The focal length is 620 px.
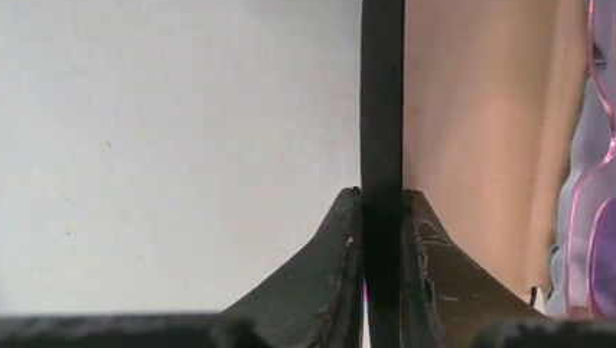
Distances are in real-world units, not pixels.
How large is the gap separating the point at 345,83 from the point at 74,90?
94 millimetres

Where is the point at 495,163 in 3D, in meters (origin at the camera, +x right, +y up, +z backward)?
(0.045, 0.002, -0.144)

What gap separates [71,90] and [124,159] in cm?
2.9

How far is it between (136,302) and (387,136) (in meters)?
0.18

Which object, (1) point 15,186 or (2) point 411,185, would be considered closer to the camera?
(2) point 411,185

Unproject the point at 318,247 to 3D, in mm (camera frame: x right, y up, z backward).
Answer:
(2, -12, -108)

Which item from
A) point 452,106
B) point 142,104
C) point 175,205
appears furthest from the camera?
point 175,205

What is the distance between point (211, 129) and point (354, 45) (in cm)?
5.9

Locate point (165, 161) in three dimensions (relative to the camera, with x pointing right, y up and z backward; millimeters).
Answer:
(-48, 5, -220)

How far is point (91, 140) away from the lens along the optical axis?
0.23 metres

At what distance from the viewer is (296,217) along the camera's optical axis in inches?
8.54

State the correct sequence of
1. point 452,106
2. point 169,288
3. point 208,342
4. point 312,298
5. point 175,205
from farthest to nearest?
1. point 169,288
2. point 175,205
3. point 452,106
4. point 312,298
5. point 208,342

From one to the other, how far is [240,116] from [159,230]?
2.56 inches

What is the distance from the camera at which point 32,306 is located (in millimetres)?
293

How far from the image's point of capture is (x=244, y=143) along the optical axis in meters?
0.21

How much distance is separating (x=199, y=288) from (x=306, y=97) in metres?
0.10

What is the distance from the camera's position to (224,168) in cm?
21.4

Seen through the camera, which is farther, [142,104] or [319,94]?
[142,104]

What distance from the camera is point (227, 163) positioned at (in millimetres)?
213

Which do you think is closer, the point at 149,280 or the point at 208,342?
the point at 208,342

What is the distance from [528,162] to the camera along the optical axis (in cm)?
14.8

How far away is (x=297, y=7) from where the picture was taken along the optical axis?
0.17 meters

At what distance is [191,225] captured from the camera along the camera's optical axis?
0.23 metres
